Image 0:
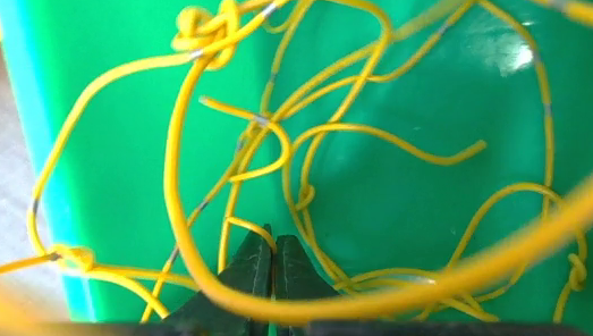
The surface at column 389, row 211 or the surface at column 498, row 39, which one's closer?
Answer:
surface at column 498, row 39
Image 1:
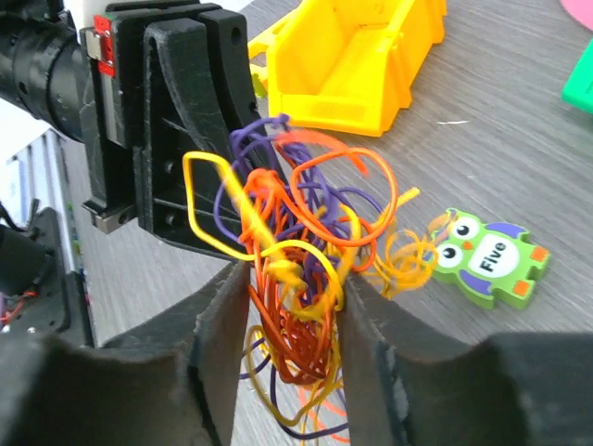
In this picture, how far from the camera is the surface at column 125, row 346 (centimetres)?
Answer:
6.9
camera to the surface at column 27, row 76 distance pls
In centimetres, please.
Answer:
18.5
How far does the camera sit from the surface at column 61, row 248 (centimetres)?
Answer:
46.2
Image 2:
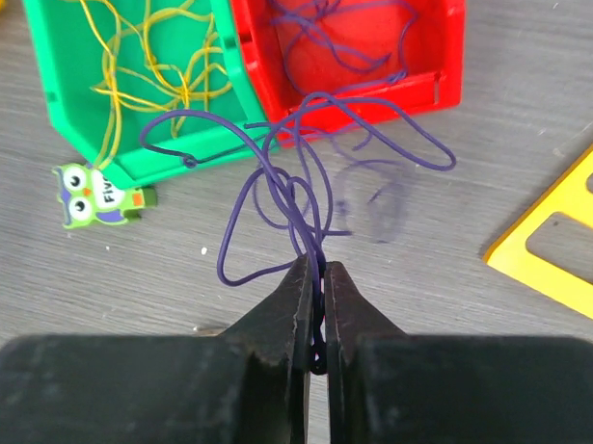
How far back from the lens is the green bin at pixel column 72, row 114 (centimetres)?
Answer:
25.9
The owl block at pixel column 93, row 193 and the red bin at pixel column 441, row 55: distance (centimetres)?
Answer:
26.2
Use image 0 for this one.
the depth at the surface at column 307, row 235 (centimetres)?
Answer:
16.6
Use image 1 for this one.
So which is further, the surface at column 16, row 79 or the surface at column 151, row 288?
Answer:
surface at column 151, row 288
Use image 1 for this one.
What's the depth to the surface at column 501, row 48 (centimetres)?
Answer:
36.4
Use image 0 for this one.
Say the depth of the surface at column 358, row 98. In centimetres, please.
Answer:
15.0
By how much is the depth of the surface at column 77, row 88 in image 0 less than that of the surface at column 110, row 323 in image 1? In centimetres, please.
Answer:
27.1
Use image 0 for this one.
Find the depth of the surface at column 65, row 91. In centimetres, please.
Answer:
10.3
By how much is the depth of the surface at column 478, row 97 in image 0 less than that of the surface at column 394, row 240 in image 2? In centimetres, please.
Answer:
16.3
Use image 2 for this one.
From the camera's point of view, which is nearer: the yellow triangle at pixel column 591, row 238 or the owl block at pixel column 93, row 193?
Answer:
yellow triangle
